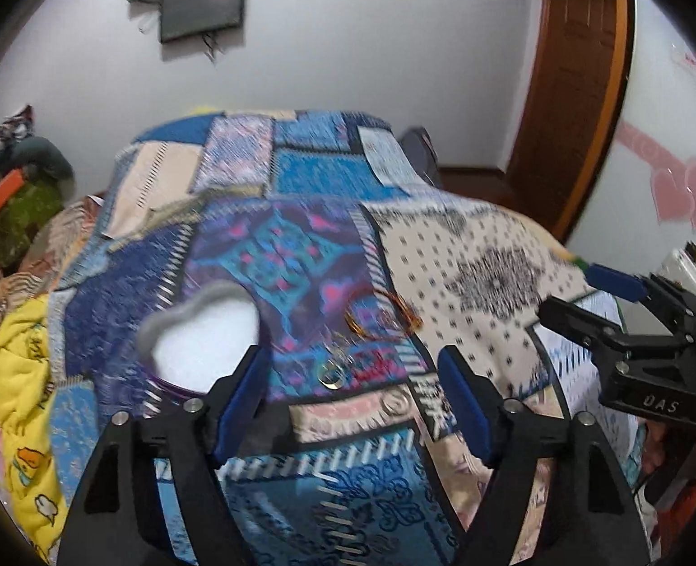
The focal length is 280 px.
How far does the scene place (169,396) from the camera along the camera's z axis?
0.517 ft

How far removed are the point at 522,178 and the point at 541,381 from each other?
2.075 meters

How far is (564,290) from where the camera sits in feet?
0.682

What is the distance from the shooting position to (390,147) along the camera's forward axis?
675 millimetres

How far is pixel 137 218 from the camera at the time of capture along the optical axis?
0.390m

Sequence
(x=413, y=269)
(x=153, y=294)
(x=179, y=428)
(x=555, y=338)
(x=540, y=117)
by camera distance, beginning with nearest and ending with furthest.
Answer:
(x=179, y=428)
(x=555, y=338)
(x=153, y=294)
(x=413, y=269)
(x=540, y=117)

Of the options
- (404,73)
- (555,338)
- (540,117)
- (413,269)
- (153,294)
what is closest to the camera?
(555,338)

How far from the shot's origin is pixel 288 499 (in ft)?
0.394

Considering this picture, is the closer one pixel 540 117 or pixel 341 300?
pixel 341 300

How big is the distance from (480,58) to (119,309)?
204.4 centimetres

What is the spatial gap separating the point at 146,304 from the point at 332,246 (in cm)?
19.0

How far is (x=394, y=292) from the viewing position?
0.265 metres

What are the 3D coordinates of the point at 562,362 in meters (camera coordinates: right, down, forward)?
(0.177, 0.067, 0.172)

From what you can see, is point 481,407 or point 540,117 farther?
point 540,117

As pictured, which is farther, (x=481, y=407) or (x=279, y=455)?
(x=279, y=455)

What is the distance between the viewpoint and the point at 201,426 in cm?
6.7

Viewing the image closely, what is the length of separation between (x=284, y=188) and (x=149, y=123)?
1.187 metres

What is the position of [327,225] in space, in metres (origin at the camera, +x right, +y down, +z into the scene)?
(-0.022, -0.062, 0.295)

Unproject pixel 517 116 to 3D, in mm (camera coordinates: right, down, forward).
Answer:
(1269, -1249, 1516)

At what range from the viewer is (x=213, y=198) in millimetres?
343

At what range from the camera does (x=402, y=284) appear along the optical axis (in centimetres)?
27.2

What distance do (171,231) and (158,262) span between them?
0.172 ft

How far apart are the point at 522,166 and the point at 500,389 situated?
2094 millimetres
